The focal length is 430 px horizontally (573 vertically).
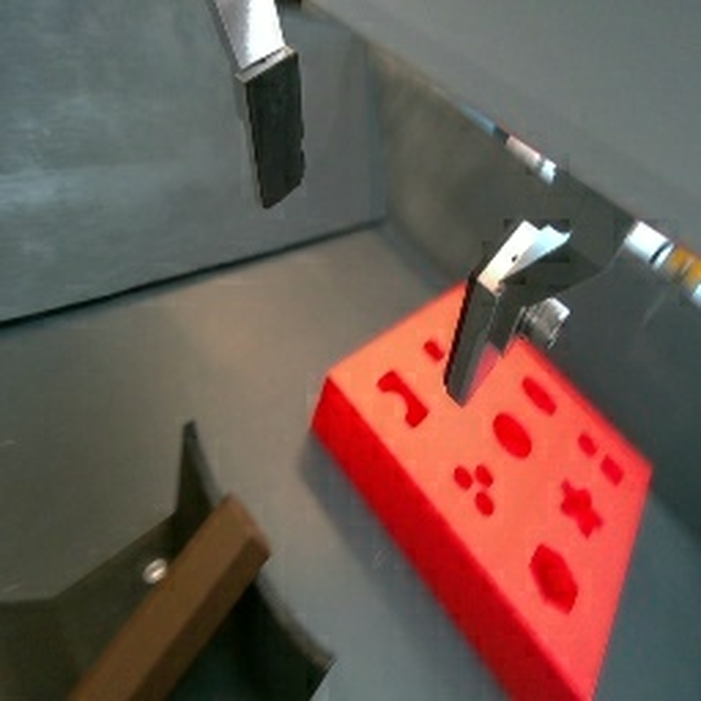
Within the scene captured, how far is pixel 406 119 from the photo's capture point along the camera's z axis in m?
0.590

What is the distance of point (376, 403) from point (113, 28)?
33.6 cm

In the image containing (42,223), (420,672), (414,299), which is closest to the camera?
(420,672)

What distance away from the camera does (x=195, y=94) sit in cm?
42.2

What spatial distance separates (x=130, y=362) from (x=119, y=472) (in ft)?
0.251

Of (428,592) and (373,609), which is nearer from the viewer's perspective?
(373,609)

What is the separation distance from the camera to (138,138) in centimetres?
38.0

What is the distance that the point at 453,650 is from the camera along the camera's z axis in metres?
0.292

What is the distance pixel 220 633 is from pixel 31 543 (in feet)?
0.377

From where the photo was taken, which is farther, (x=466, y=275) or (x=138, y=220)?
(x=466, y=275)

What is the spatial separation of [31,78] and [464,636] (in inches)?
17.78

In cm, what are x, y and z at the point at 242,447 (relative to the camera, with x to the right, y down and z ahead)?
(-7.7, 5.6, 32.7)

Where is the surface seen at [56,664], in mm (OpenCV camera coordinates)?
(-138, 113, 204)

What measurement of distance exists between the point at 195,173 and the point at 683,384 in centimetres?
52.4

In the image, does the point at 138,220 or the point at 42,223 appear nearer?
the point at 42,223

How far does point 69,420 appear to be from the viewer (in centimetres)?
29.1

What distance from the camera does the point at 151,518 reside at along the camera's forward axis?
273mm

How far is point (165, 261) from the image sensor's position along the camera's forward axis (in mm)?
392

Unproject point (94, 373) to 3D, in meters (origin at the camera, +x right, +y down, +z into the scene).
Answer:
(-0.186, 0.013, 0.318)

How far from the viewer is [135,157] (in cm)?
37.8

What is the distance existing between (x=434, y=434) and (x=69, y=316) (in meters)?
0.298

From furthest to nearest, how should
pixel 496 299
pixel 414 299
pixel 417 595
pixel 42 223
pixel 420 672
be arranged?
1. pixel 414 299
2. pixel 42 223
3. pixel 417 595
4. pixel 420 672
5. pixel 496 299

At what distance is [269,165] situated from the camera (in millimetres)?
156
